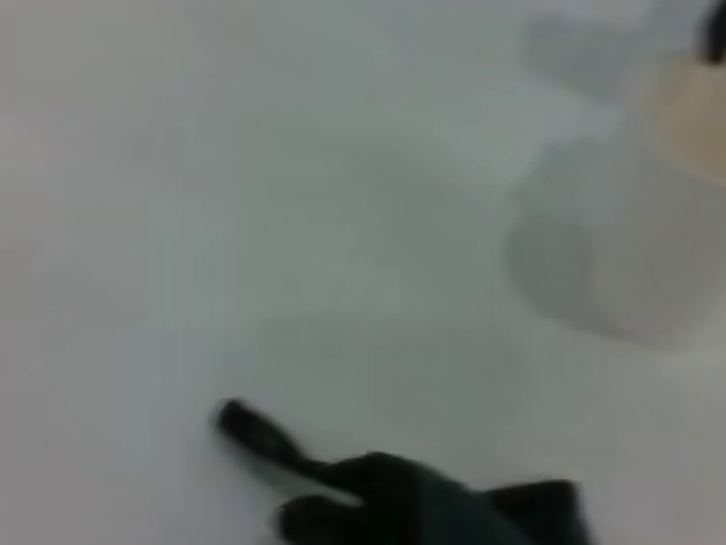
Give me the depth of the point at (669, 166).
0.301 metres

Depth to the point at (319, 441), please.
0.310 metres

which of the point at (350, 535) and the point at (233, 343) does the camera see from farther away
the point at (233, 343)

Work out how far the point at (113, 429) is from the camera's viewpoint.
0.305 metres

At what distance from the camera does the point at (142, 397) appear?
0.314 metres

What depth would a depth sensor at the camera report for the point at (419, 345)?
0.340 metres

